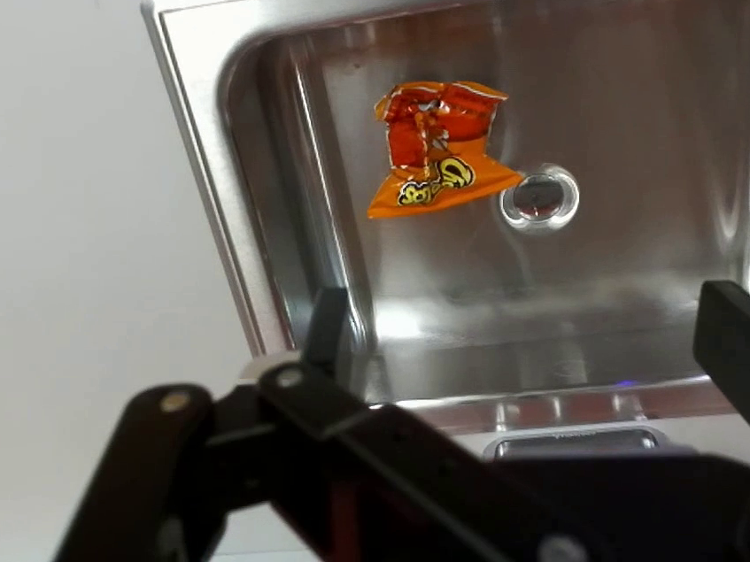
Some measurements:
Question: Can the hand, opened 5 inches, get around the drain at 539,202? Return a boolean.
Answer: true

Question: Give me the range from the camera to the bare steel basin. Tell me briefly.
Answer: 19.2 inches from the camera.

